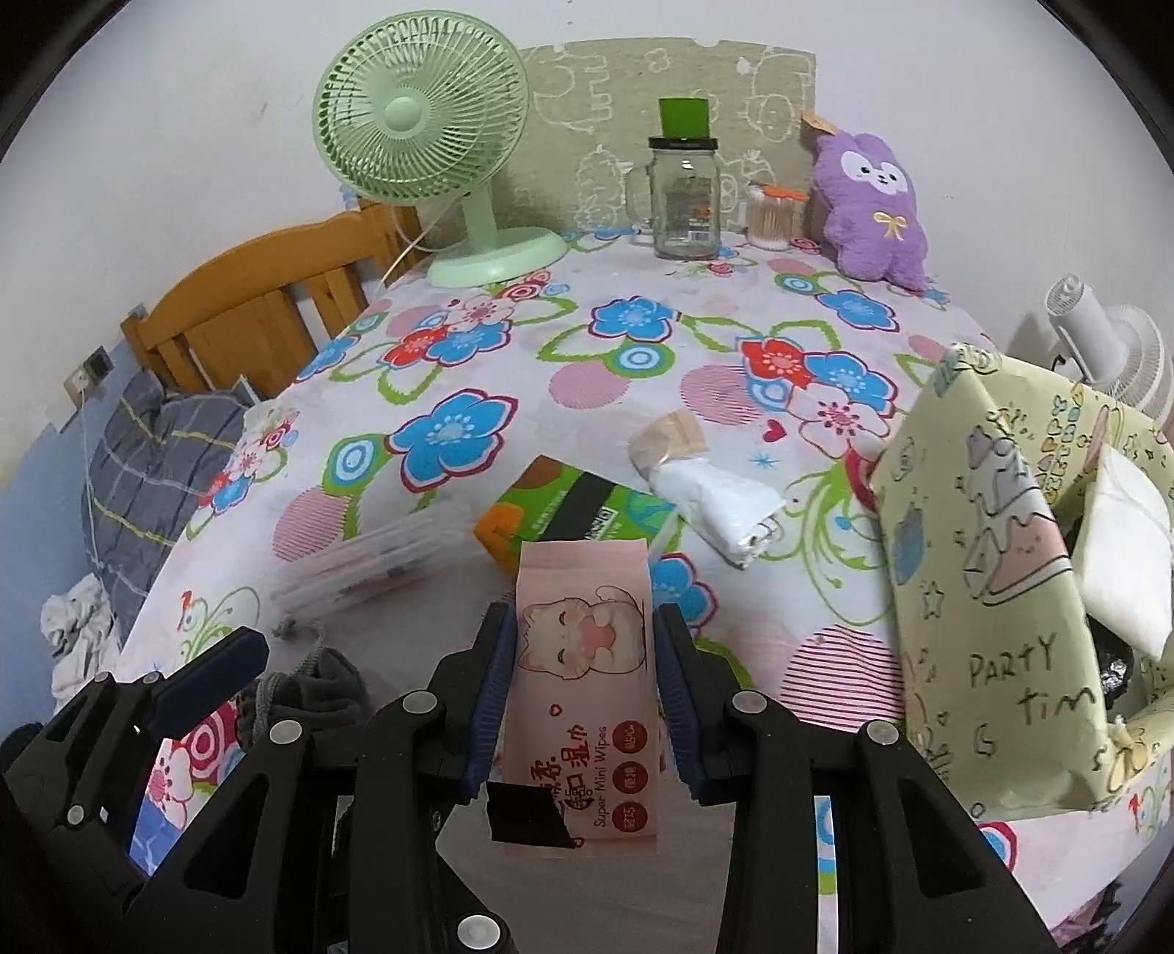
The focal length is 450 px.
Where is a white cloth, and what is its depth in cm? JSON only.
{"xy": [727, 508], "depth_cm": 18.1}
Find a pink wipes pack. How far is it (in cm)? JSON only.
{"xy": [580, 717], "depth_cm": 10.6}
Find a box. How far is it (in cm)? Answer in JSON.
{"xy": [556, 501], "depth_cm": 19.2}
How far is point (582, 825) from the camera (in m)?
0.092
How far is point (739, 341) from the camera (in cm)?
30.8
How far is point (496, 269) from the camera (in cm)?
43.7
